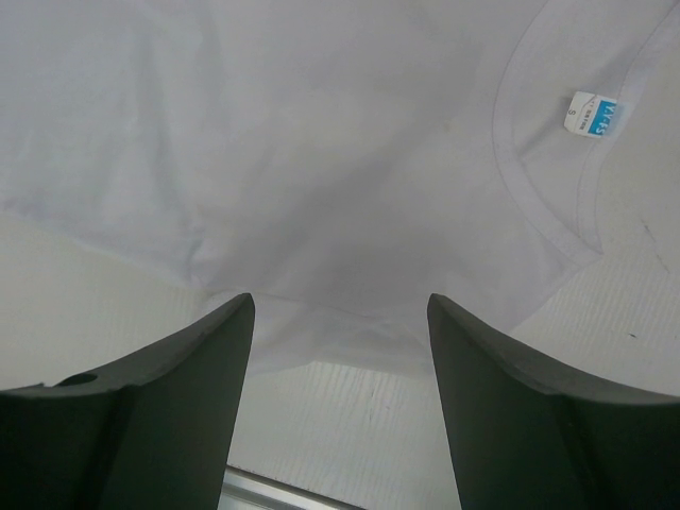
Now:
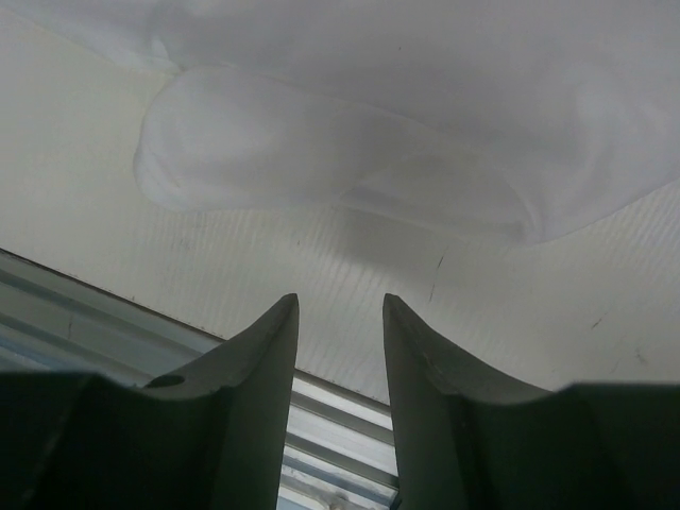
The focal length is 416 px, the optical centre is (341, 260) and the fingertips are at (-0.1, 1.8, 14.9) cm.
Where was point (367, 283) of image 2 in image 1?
[349, 420]
